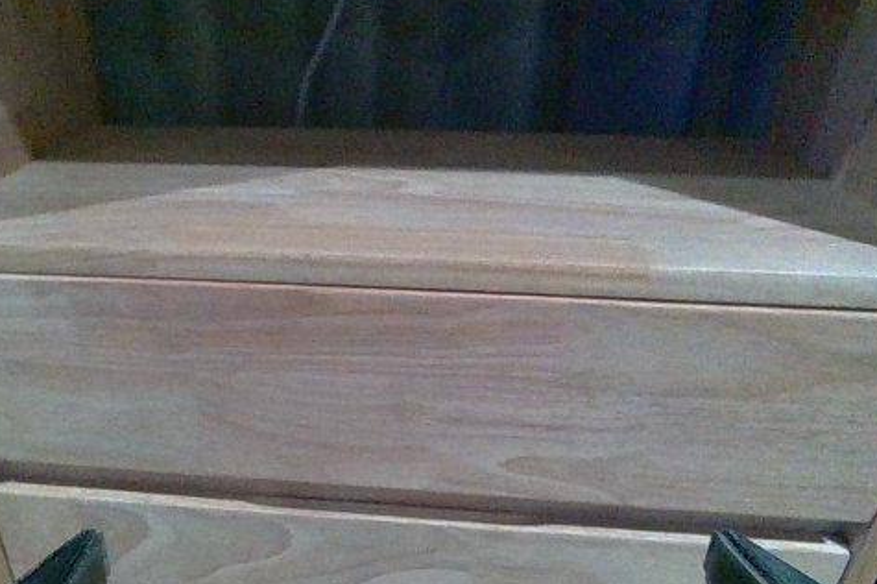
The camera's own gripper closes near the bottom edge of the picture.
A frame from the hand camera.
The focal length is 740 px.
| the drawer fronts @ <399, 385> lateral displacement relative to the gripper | 23 millimeters right |
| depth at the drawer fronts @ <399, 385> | 409 millimeters |
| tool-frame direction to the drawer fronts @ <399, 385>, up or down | down |
